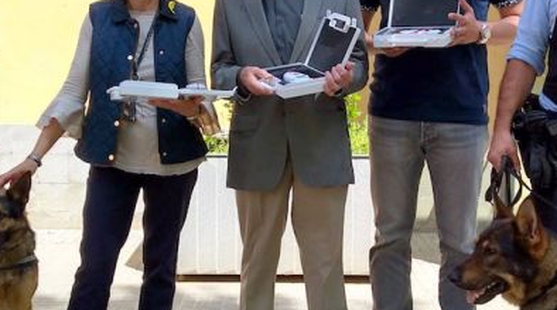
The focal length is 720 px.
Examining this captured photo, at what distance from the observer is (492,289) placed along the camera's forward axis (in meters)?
2.84

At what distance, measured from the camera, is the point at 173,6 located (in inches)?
138

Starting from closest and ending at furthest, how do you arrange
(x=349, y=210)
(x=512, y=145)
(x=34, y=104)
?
(x=512, y=145)
(x=349, y=210)
(x=34, y=104)

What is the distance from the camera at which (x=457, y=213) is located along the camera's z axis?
361 cm

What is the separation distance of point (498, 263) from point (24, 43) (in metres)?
5.42

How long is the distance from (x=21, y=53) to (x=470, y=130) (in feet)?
15.8

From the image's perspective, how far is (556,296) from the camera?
2.73 metres

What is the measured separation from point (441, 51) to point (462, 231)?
896 millimetres

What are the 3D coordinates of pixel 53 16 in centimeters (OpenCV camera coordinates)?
(-214, -132, 684)

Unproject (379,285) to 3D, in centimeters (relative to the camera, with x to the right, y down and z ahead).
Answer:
(52, 67, 376)

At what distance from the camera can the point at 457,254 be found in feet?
11.9

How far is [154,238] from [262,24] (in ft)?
3.83

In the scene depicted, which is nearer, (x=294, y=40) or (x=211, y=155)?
(x=294, y=40)

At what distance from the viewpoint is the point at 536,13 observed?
3.16 meters

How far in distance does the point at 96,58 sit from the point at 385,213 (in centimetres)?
162

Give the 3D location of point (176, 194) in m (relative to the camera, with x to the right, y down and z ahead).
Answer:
(-0.50, 0.19, 3.57)

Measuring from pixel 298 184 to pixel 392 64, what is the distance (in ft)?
2.56

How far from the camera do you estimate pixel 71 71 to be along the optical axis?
11.5 feet

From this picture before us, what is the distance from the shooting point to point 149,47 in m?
3.44

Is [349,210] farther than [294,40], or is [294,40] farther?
[349,210]

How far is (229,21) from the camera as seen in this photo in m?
3.44

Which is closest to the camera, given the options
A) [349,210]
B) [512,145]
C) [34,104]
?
[512,145]
